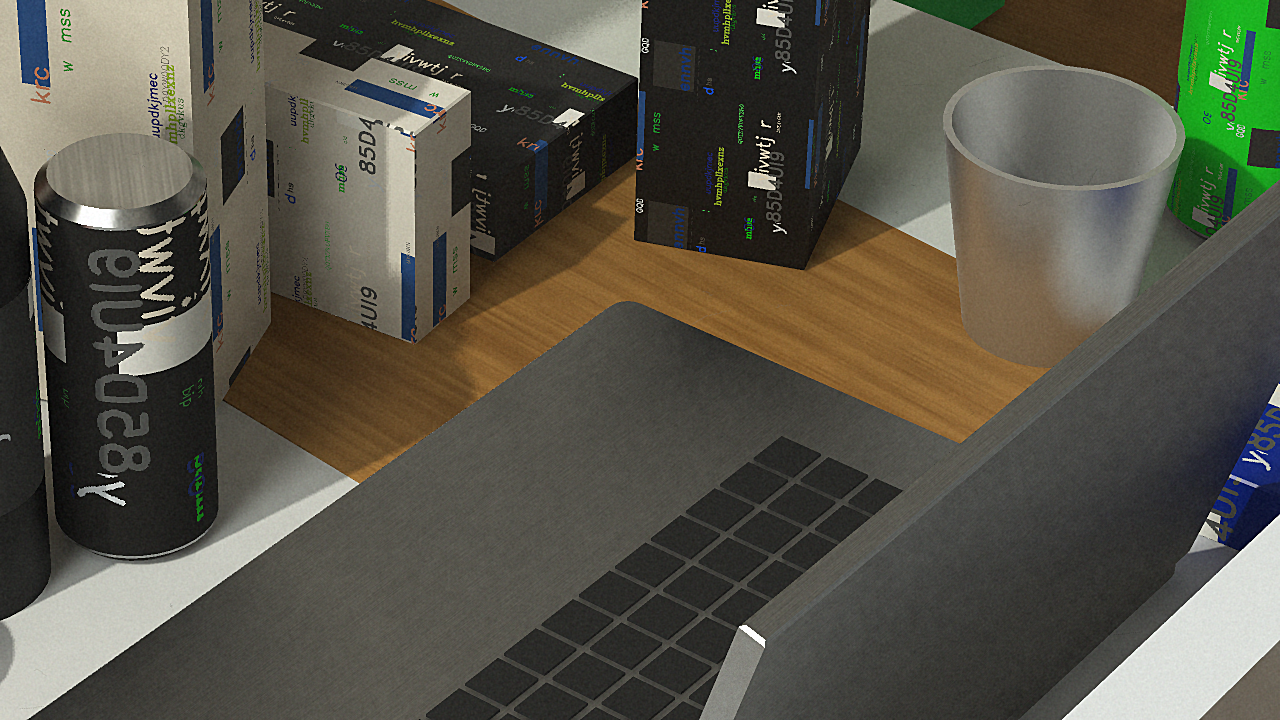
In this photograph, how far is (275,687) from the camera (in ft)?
4.025

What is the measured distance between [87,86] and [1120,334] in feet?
1.305

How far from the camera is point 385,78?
4.540 feet

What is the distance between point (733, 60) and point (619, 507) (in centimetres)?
18.7

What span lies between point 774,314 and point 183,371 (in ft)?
0.830

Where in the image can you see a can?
(128, 344)

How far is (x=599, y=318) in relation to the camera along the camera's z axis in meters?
1.399

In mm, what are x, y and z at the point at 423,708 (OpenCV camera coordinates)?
(-66, 106, 1221)

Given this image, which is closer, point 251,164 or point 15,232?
point 15,232

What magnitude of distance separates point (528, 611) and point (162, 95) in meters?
0.203

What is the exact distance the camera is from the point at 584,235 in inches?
57.69

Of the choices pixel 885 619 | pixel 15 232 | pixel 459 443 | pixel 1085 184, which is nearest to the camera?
pixel 885 619

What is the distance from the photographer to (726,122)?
56.06 inches

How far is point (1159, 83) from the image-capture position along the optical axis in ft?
9.418

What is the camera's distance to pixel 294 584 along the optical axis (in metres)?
1.270

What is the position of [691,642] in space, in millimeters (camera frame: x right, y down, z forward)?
(16, 88, 1250)

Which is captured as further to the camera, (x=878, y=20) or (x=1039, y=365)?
(x=878, y=20)

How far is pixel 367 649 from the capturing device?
124.4cm
